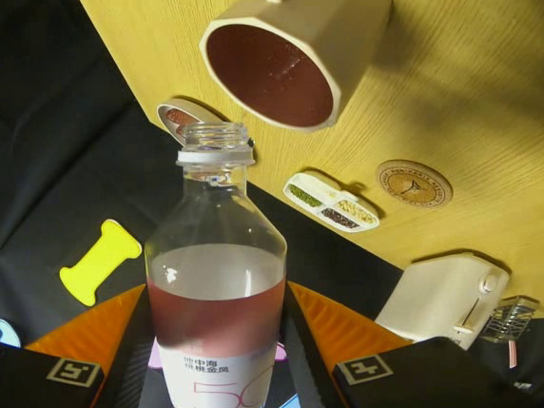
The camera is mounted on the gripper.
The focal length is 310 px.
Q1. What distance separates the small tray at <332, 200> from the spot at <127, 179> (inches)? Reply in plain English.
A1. distance from the small tray at <332, 200> to the spot at <127, 179> is roughly 25.6 inches

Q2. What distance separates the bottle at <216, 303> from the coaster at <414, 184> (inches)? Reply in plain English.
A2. distance from the bottle at <216, 303> to the coaster at <414, 184> is roughly 11.7 inches

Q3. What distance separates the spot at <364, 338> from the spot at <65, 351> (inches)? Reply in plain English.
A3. distance from the spot at <364, 338> to the spot at <65, 351> is roughly 4.2 inches

